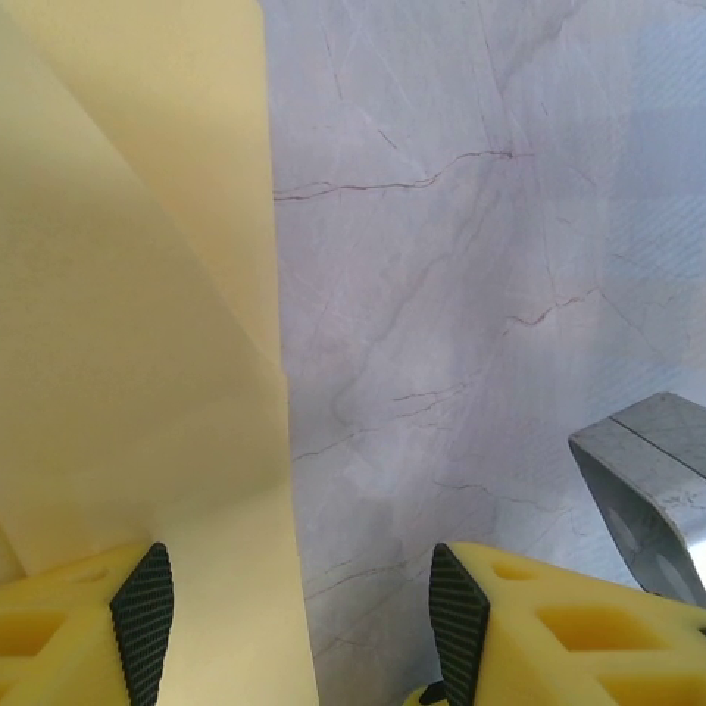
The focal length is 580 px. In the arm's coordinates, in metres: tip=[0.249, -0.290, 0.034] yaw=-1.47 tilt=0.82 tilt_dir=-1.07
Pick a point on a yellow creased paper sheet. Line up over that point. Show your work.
Yellow creased paper sheet: at (113, 408)
Where the gripper would land: (228, 537)
Gap right in the picture ~ -0.020 m
Gap up in the picture ~ 0.027 m
Picture right, in the arm's axes = (cos(yaw), sin(yaw)) = (cos(-1.47), sin(-1.47)) = (0.101, -0.995)
Picture up, in the arm's axes = (-sin(yaw), cos(yaw)) = (0.995, 0.101)
Move = gap right * picture right + gap up * picture up = -0.020 * (0.101, -0.995) + 0.027 * (0.995, 0.101) = (0.025, 0.023) m
Target = tip + move = (0.249, -0.290) + (0.025, 0.023) = (0.274, -0.267) m
Distance to move = sqrt(0.025**2 + 0.023**2) = 0.034 m
Lined up already (within 0.02 m)? 0.034 >= 0.02, so no
